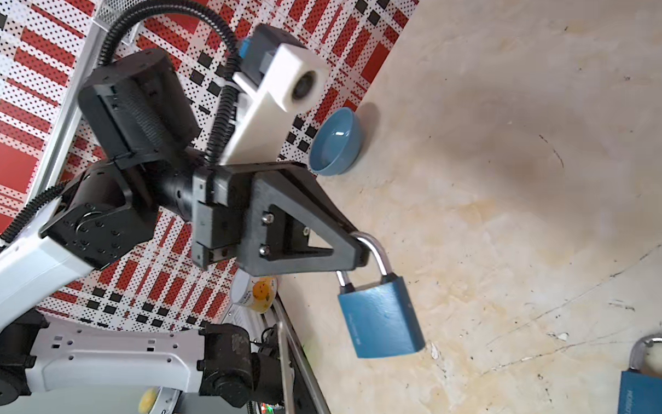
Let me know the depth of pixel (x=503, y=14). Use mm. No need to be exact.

~513 millimetres

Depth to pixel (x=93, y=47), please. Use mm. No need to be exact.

~545 millimetres

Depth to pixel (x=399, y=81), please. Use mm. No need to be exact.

~639 millimetres

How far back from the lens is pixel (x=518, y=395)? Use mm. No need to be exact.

~316 millimetres

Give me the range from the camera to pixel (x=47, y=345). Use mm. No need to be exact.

~382 millimetres

